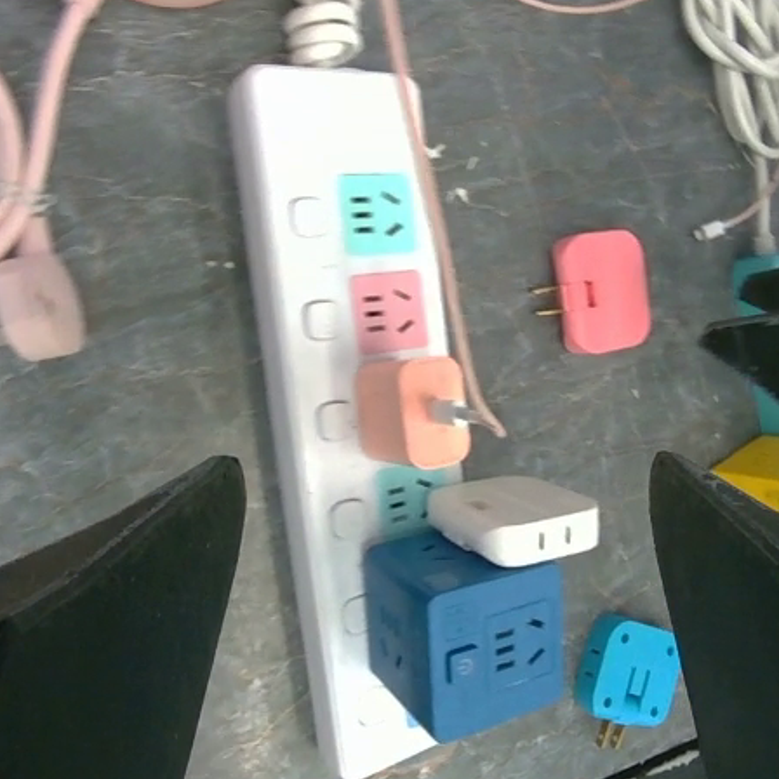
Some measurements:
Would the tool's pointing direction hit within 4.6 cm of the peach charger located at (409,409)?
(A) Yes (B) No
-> B
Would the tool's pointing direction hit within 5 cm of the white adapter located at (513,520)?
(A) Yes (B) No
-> B
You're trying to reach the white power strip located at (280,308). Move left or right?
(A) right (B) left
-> B
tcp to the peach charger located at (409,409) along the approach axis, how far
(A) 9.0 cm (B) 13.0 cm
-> A
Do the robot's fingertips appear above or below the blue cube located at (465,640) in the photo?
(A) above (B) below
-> A
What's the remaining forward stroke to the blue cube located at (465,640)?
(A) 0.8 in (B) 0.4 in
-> A
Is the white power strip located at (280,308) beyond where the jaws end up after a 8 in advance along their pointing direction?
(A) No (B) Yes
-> A
